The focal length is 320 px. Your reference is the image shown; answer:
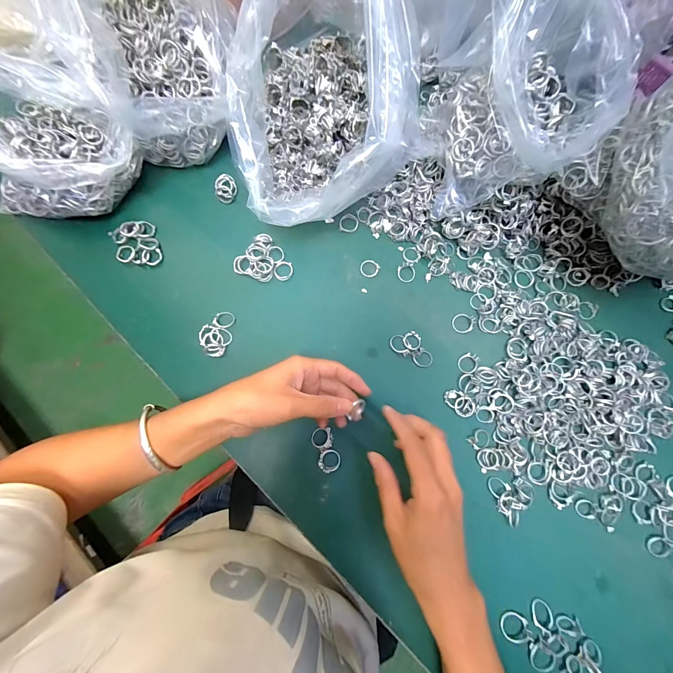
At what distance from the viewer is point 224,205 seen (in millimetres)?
389

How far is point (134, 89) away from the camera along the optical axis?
344 mm

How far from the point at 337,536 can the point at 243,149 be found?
39.1 cm

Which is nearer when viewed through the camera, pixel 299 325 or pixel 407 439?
pixel 407 439

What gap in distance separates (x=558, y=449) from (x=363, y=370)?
0.719 ft

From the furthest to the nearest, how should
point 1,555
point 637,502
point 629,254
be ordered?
point 637,502
point 629,254
point 1,555

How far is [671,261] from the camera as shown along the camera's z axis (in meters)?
0.27

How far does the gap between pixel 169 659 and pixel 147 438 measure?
14.4 centimetres

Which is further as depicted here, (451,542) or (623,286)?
(623,286)

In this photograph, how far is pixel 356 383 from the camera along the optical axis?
0.30 meters

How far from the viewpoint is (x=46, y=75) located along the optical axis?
0.30 meters

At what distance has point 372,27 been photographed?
22.5cm

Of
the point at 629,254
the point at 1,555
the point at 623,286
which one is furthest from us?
the point at 623,286

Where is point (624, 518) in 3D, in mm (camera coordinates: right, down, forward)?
(293, 185, 325)

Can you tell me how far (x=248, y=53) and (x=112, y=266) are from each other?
0.26 meters

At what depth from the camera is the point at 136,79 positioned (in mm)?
343

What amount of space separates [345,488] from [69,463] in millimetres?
240

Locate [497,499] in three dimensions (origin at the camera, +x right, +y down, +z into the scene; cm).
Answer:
(16.2, 16.4, 32.1)

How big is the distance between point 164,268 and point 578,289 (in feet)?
1.59

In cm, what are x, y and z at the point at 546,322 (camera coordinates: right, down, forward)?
(23.9, -1.6, 36.3)

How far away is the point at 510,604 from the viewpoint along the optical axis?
0.30 m

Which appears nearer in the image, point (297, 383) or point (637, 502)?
point (297, 383)

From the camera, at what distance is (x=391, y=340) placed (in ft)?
1.17
